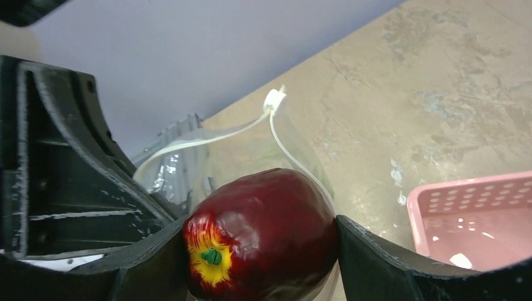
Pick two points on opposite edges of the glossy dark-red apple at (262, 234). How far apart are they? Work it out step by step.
Physical span: about 6.9 cm
Edges: (183, 234), (337, 234)
Span in pixels = 337 - 183 = 154 px
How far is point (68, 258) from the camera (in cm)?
14.6
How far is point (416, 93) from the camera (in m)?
0.404
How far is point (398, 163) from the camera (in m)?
0.367
